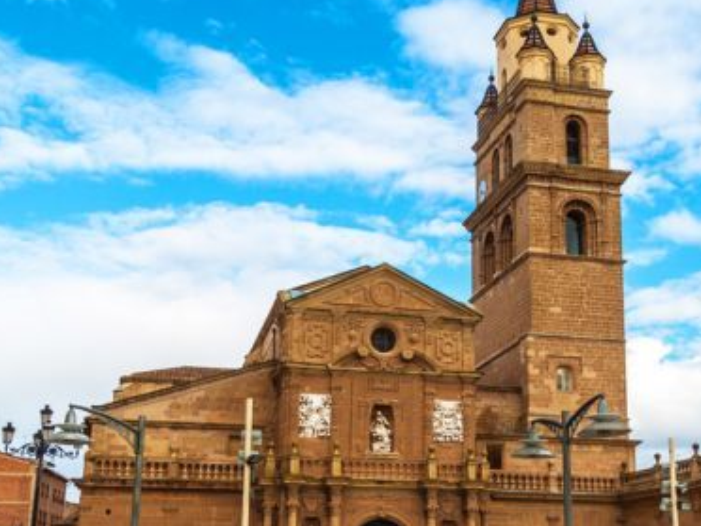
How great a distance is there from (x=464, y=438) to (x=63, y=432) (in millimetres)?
29254

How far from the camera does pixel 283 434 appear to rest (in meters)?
45.7

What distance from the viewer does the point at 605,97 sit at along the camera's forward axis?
57.6 m

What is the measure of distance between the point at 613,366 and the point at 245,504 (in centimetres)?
2392

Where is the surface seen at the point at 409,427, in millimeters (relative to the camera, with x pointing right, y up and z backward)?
(2578, -7090, -46901)

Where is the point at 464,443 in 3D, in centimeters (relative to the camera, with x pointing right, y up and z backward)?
(498, -789, -4711)

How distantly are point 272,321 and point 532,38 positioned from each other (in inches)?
816

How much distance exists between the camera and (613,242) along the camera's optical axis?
2191 inches

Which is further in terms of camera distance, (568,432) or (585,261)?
(585,261)

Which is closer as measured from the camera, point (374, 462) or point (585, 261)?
point (374, 462)

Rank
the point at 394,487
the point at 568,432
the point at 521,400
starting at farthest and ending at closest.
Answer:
the point at 521,400 → the point at 394,487 → the point at 568,432

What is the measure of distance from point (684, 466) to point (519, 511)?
7.65m

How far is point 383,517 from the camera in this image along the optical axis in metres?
44.4

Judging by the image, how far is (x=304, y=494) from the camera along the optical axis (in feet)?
143

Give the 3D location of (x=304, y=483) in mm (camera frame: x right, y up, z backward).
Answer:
(-1827, -8813, -43549)

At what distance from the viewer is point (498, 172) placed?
60595 millimetres

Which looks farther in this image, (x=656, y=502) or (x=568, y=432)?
(x=656, y=502)

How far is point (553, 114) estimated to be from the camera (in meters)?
56.8

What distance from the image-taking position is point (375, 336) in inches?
1887

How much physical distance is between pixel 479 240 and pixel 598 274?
9.46 meters

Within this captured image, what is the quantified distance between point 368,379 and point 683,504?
15.6 metres

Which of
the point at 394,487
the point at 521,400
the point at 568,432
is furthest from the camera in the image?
the point at 521,400

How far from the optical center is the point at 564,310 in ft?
176
